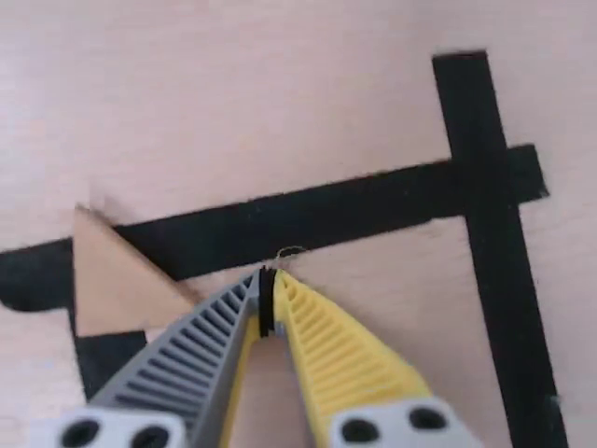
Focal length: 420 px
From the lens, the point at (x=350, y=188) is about 13 centimetres away.
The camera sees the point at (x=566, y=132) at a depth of 14 centimetres.
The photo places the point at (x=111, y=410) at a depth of 7 centimetres.
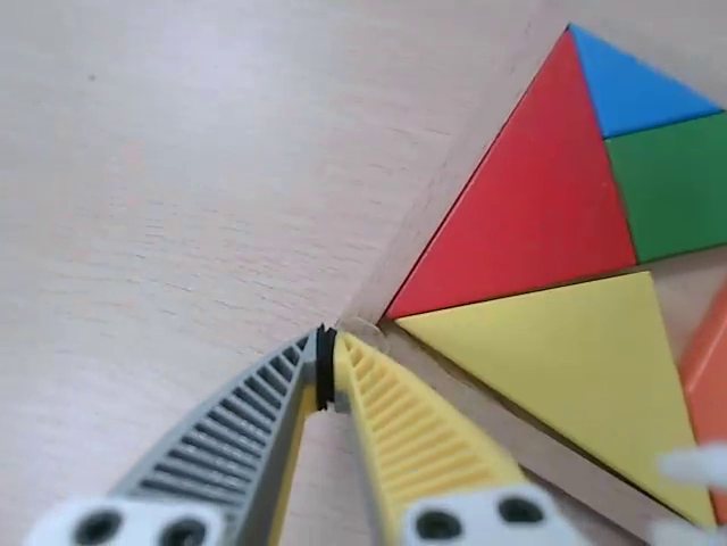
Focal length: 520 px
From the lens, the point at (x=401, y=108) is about 15 centimetres away.
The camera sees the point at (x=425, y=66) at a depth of 15 centimetres.
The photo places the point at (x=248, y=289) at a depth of 14 centimetres.
